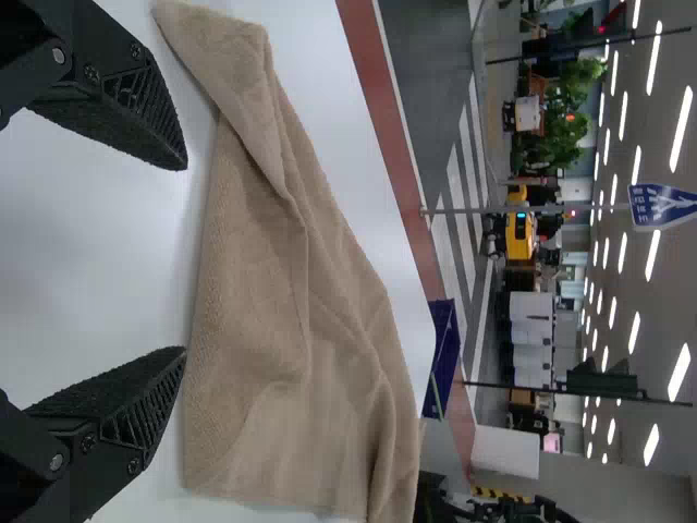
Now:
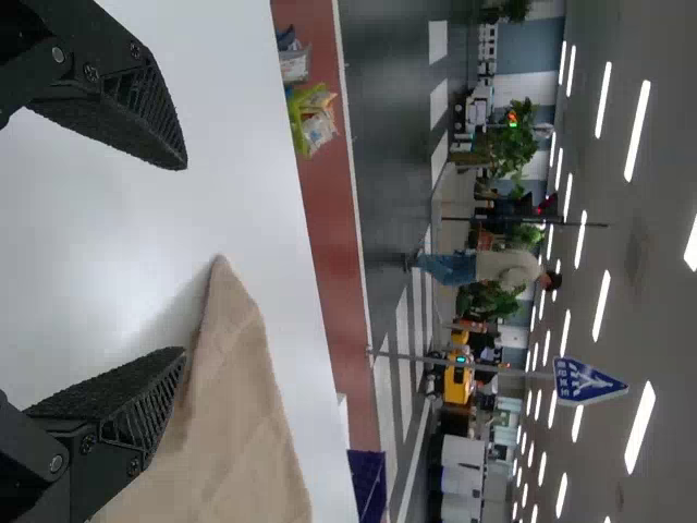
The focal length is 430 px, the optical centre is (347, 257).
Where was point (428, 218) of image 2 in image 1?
[470, 65]
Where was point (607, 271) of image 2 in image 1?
[688, 88]
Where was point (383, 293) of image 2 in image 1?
[432, 154]
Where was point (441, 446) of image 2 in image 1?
[508, 302]
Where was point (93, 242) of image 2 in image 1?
out of view
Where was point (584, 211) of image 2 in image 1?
[658, 22]
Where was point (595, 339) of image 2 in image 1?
[672, 169]
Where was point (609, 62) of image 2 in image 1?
out of view
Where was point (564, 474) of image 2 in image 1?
[637, 313]
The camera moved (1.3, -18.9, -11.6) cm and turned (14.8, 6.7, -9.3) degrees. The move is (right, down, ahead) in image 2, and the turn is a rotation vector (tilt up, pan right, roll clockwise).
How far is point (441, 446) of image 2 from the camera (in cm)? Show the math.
In image 1: (508, 302)
Lens distortion: small
With the camera's turn undone = (508, 302) rotated by (-14.8, -6.7, 9.3) degrees = (443, 439)
Parallax in y = 439 - 446 = -7 px, too small to triangulate
Depth ≈ 846.4 cm
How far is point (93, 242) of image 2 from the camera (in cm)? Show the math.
In image 1: out of view, so can't triangulate
Depth ≈ 28.2 cm
